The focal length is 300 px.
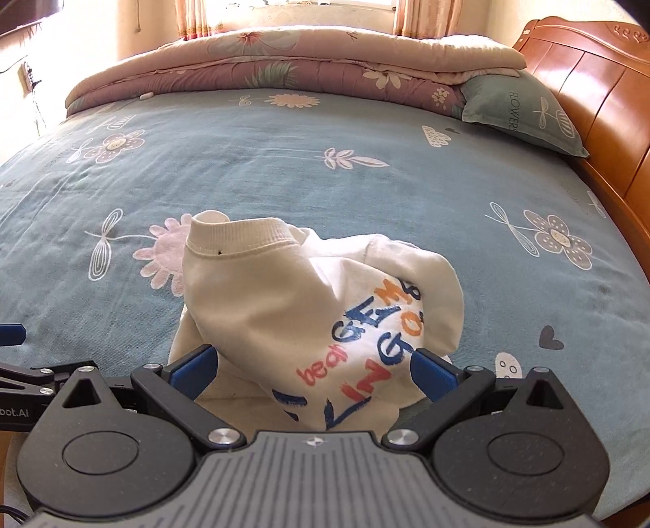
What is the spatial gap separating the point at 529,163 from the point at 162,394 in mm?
858

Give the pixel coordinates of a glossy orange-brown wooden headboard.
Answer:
(601, 89)

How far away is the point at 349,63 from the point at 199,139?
0.567 metres

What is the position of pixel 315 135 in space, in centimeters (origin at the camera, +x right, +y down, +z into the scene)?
(0.2, -29.3, 56.6)

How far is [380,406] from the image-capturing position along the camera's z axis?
0.656 ft

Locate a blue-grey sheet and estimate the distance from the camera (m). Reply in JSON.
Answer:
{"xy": [284, 171], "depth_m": 0.465}

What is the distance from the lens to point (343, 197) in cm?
41.9

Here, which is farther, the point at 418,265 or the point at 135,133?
the point at 135,133

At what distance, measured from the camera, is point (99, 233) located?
13.71 inches

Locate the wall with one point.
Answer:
(101, 53)

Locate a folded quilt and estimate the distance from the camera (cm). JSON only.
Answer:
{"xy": [284, 61], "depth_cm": 77.4}

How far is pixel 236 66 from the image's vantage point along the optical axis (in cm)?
79.5

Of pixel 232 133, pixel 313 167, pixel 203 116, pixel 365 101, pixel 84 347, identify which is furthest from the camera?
pixel 365 101

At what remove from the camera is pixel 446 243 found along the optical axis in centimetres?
36.3

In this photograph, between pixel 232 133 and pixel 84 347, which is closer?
pixel 84 347

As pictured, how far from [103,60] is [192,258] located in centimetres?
248.3

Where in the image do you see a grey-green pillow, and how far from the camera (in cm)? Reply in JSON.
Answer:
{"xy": [524, 109], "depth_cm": 60.1}

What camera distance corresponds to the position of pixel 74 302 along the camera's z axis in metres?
0.273

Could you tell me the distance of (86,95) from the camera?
2.877 feet

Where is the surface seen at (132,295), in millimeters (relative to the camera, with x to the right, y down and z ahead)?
(-198, 18, 287)

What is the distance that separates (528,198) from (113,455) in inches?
26.18

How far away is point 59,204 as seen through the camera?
0.402m
